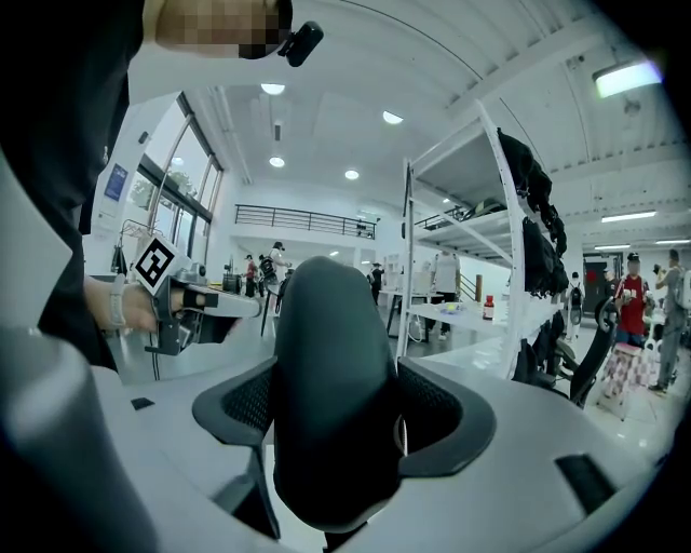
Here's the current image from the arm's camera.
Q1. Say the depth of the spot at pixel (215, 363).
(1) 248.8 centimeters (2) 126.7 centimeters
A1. 2

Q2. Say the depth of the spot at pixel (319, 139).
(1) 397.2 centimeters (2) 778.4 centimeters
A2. 1

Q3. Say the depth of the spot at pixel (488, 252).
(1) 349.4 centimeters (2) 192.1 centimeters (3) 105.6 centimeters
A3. 3

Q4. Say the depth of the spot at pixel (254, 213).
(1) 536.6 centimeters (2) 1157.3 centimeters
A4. 1

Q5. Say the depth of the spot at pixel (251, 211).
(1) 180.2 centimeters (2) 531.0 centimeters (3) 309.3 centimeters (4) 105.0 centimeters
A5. 2

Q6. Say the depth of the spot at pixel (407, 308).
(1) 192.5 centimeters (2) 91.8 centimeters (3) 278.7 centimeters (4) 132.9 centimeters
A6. 2

